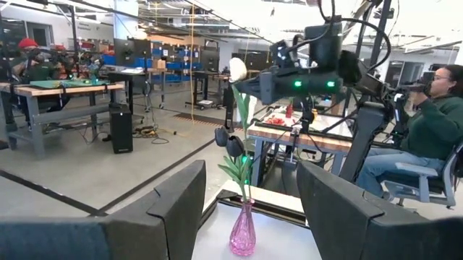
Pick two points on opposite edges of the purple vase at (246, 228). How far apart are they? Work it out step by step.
Real span ≈ 5.3 cm
Edges: (233, 228), (254, 228)
Apparent span = 254 - 233 = 21 px
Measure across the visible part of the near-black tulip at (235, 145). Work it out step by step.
Real span ≈ 4.4 cm
Edges: (235, 136), (235, 157)
Apparent span = 157 - 136 = 21 px
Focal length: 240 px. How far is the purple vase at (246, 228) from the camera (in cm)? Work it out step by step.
Depth = focal length * real span / apparent span = 240 * 5.3 / 21 = 60.6 cm
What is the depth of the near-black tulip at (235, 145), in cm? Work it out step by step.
Depth = focal length * real span / apparent span = 240 * 4.4 / 21 = 50.3 cm
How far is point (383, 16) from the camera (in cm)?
138.0
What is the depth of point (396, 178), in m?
1.536
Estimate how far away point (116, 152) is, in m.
3.215
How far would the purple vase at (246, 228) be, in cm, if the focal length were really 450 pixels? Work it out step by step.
Depth = focal length * real span / apparent span = 450 * 5.3 / 21 = 113.6 cm
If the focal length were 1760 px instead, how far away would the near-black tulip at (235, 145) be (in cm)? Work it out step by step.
Depth = focal length * real span / apparent span = 1760 * 4.4 / 21 = 368.8 cm
